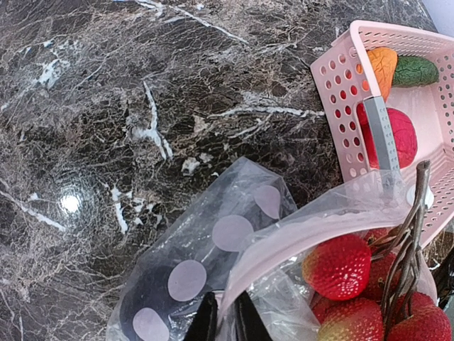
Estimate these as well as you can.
### Which direction word would guide someone correctly about where the cucumber is relative to the fruit at (x=336, y=269), right or left?
right

### Starting at the cucumber and applying the offset to the fruit at (x=336, y=269) twice, on which side of the fruit at (x=336, y=269) do you land, right or left?
left

### Making a collage where they overlap and the real depth order is kept, which of the fruit at (x=336, y=269) or the cucumber goes behind?
the cucumber

### Starting at the camera, which would the arm touch after the shorter straight move, the fruit at (x=336, y=269) or the cucumber?
the fruit

### When handing tools across in bottom-to-top image order, which of the fruit at (x=336, y=269) or the cucumber passes over last?
the cucumber

